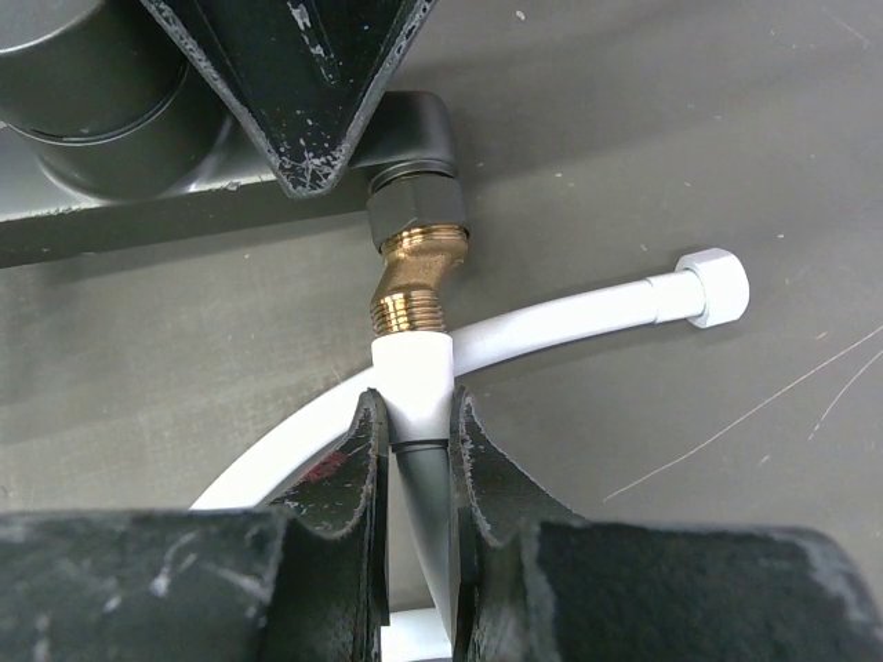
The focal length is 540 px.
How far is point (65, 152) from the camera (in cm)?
12.6
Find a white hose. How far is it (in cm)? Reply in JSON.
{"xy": [707, 293], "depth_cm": 16.7}
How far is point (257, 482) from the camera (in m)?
0.16
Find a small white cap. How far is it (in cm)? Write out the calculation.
Location: (719, 268)
Opposite edges: (705, 251), (725, 323)
Span in the image = √((725 − 705)² + (323 − 251)²) = 75 px
True span ≈ 2.4 cm
Distance = focal length × true span ÷ span in the image = 540 × 2.4 ÷ 75 = 17.3 cm
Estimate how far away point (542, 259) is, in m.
0.19
